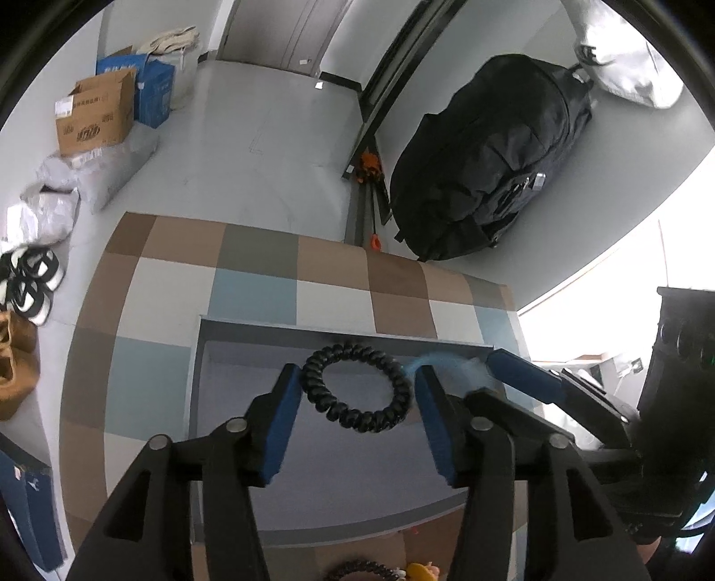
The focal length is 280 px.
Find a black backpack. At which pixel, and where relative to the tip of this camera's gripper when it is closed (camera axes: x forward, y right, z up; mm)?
(491, 156), offset (191, 196, 249)

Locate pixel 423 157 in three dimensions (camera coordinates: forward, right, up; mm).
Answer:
(450, 124, 274)

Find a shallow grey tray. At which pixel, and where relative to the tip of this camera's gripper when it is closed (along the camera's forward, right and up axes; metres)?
(250,339), offset (-0.004, -0.051, 0.018)

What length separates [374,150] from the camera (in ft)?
3.644

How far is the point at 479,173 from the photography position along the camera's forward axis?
0.350 m

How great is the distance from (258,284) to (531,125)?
39.2cm

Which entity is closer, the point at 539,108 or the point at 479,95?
the point at 539,108

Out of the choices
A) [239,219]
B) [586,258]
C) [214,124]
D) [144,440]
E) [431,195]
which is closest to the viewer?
[144,440]

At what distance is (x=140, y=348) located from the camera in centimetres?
13.1

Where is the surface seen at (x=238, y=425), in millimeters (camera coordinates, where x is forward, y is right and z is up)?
(74, -36, -37)

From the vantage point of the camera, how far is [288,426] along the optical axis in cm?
8.9

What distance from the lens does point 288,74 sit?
1483 millimetres

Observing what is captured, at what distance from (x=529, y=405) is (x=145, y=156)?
1.159 m

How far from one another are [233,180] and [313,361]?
88.6 centimetres

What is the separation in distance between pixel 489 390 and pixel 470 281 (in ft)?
0.742

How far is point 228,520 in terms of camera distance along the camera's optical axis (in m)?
0.041

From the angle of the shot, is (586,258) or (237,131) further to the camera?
(237,131)

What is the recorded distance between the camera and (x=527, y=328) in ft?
1.481

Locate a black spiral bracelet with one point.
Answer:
(357,389)

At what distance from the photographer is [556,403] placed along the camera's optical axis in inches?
5.09
